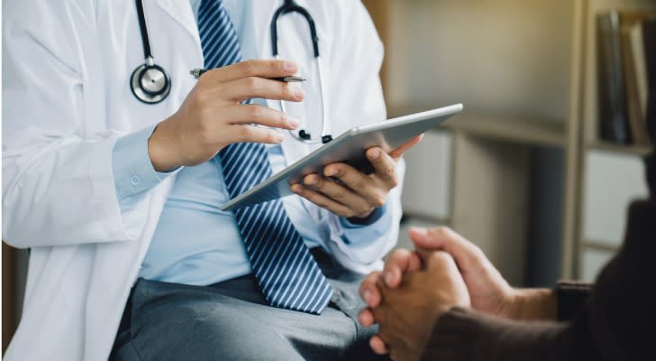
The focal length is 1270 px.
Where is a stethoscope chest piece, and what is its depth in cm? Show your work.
Pixel: (150, 83)
Edge pixels: (134, 69), (166, 97)
Apparent size = √((166 - 134)² + (97 - 69)²) = 43 px
True size ≈ 5.0 cm
Depth = focal length · true size / apparent size = 1270 · 5.0 / 43 = 147.7 cm
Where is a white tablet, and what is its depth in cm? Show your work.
Pixel: (345, 152)
Edge pixels: (221, 207), (460, 104)
Apparent size = √((460 - 221)² + (207 - 104)²) = 260 px
True size ≈ 28.4 cm
Depth = focal length · true size / apparent size = 1270 · 28.4 / 260 = 138.7 cm
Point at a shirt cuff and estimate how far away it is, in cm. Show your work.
Pixel: (134, 164)
Edge pixels: (132, 195), (135, 132)
Apparent size = √((135 - 132)² + (195 - 132)²) = 63 px
True size ≈ 7.2 cm
Depth = focal length · true size / apparent size = 1270 · 7.2 / 63 = 145.1 cm
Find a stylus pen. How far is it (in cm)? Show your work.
Pixel: (279, 78)
Edge pixels: (189, 72), (305, 80)
Apparent size = √((305 - 189)² + (80 - 72)²) = 116 px
True size ≈ 13.0 cm
Depth = focal length · true size / apparent size = 1270 · 13.0 / 116 = 142.3 cm
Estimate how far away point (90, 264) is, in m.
1.511
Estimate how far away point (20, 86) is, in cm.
147.6
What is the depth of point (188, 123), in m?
1.398
